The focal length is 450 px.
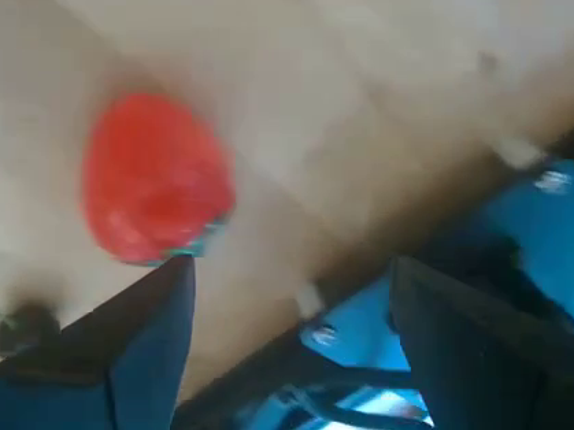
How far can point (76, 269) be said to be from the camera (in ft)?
0.54

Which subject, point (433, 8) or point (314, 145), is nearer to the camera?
point (433, 8)

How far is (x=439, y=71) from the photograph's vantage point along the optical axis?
152 mm

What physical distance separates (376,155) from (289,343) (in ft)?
0.32

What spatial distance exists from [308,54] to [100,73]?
0.205 feet

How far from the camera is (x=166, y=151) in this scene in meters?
0.12

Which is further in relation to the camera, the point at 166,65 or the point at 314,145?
the point at 314,145

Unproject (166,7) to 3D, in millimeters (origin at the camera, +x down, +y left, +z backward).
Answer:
(-57, 33, -119)

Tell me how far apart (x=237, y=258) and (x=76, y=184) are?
0.226 ft

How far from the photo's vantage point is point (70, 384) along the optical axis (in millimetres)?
48

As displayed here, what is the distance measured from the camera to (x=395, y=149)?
16.8cm

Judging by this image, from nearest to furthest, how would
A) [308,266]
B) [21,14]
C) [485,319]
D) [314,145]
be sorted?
[485,319], [21,14], [314,145], [308,266]

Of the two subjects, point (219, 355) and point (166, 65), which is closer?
point (166, 65)

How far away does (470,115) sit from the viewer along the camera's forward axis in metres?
0.17

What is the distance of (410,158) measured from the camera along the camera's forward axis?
17.2cm

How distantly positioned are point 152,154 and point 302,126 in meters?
0.06

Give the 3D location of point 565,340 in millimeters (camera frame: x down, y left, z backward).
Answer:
(18, -40, -67)

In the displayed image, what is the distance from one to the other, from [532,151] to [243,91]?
0.400 feet

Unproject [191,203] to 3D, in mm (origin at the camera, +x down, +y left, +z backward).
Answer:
(-3, 26, -119)

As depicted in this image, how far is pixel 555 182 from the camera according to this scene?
6.63 inches

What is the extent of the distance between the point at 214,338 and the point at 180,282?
130mm

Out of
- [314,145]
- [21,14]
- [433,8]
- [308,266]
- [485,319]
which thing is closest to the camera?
[485,319]

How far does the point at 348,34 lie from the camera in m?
0.14
